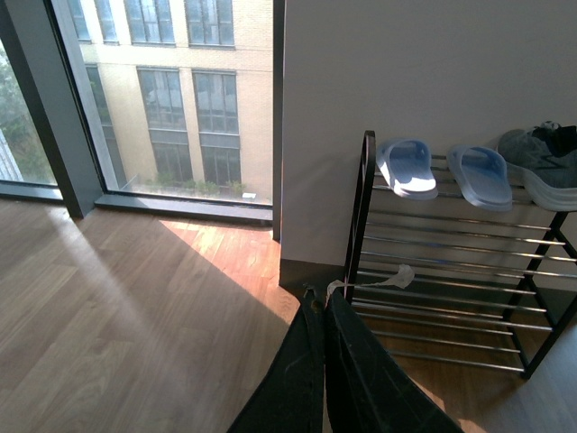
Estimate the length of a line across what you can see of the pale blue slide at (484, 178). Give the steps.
Real span ≈ 9.1 cm
Endpoints: (455, 178), (507, 178)
Apparent span = 507 − 455 = 52 px
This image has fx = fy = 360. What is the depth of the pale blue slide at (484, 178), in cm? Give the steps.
Depth = focal length × real span / apparent span = 360 × 9.1 / 52 = 63.0 cm
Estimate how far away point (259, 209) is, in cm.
149.7
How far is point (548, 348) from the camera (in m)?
0.815
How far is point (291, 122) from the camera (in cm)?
83.3
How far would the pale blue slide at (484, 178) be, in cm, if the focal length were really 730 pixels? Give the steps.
Depth = focal length × real span / apparent span = 730 × 9.1 / 52 = 127.8 cm
